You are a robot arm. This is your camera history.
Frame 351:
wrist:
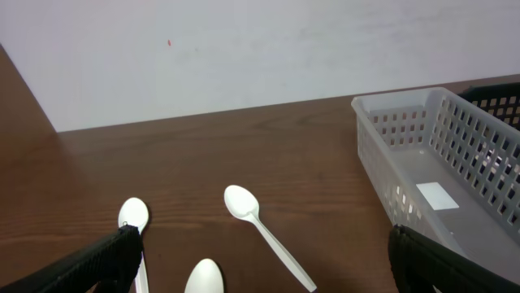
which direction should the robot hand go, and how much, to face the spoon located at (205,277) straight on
It needs 0.055 metres left and 0.156 metres down.

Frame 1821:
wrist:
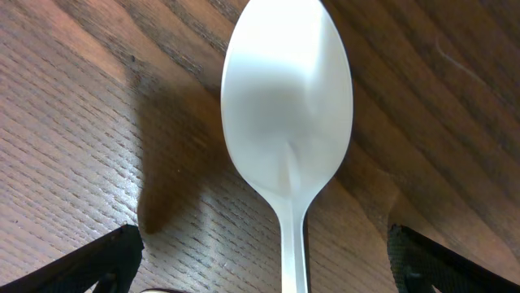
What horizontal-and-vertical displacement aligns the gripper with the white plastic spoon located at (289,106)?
0.009 metres right and 0.049 metres up in the gripper's frame.

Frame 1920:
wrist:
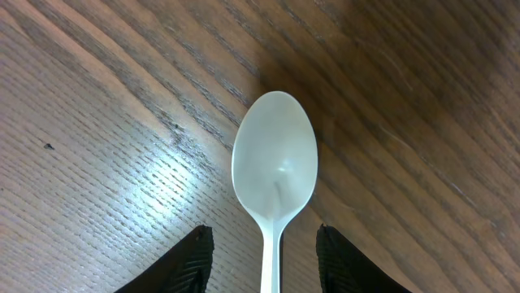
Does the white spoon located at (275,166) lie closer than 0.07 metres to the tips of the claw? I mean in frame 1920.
Yep

